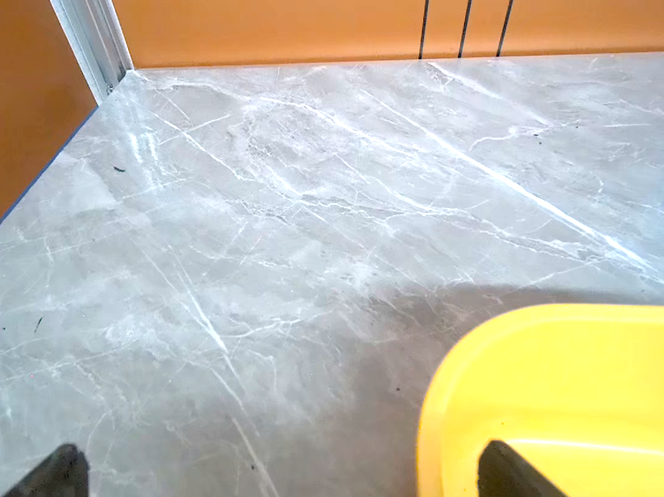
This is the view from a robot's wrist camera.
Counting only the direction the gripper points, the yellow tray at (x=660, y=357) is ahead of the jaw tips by 33 mm.
